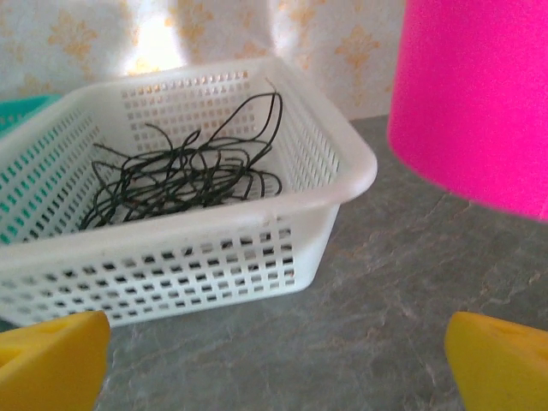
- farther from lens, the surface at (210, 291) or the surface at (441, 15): The surface at (210, 291).
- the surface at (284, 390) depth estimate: 186 millimeters.
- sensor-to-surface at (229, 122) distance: 451 millimeters.
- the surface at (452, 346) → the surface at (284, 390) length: 124 millimeters.
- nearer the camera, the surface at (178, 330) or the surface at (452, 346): The surface at (452, 346).
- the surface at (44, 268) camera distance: 166 millimeters.
